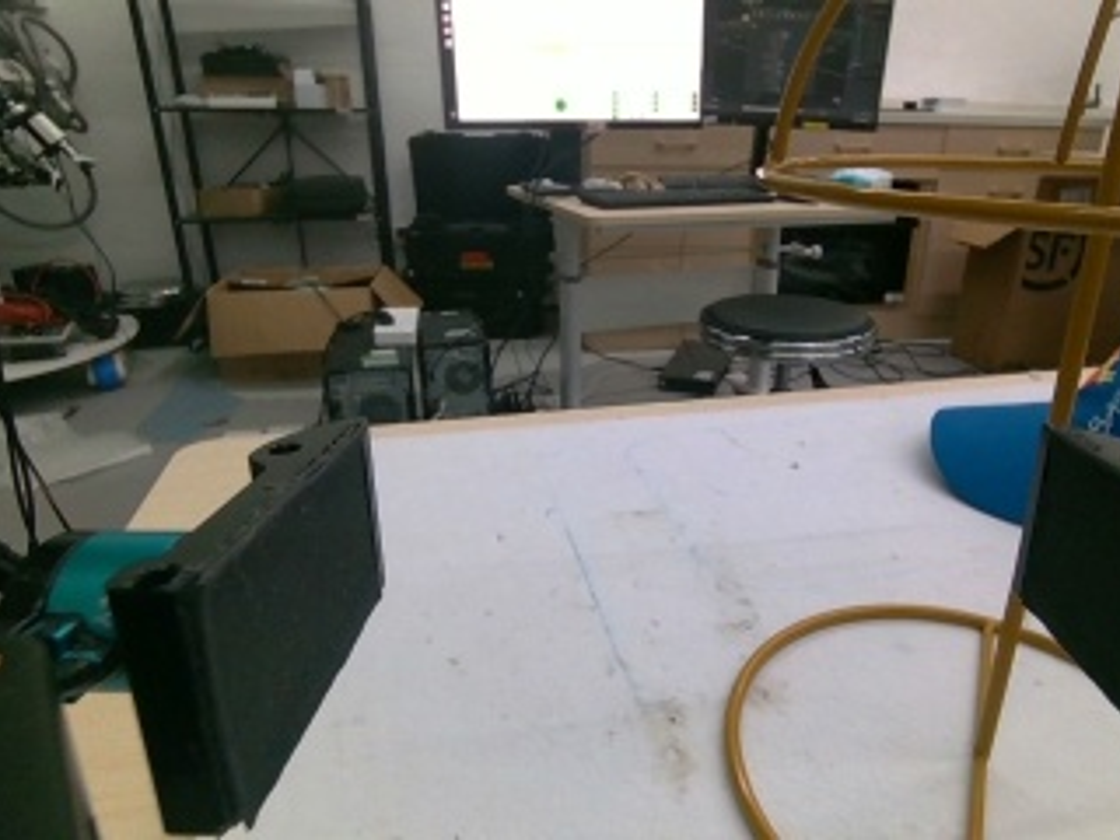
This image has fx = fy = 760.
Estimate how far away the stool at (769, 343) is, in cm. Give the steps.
Physical span ≈ 27.4 cm
Edge pixels: (712, 343), (869, 343)
Span in pixels = 869 - 712 = 157 px
Distance = focal length * physical span / span in pixels = 760 * 27.4 / 157 = 132.6 cm
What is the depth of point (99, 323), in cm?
250.8
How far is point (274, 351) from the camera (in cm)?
246.5
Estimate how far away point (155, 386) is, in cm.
244.9
